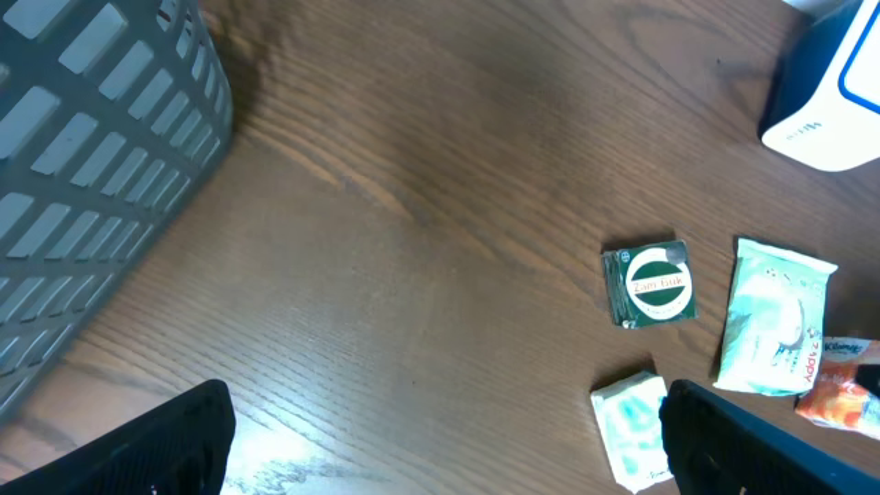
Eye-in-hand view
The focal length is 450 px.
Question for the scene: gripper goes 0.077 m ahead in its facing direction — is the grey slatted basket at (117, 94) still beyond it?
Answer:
Yes
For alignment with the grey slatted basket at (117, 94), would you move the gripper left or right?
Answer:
left
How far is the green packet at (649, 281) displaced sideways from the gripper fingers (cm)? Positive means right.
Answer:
16
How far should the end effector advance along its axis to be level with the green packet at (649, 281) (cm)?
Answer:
23
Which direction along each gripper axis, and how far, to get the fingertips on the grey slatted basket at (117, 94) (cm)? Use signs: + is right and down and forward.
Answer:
[-13, -5, 12]
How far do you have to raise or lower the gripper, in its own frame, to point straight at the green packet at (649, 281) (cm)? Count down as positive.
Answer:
10
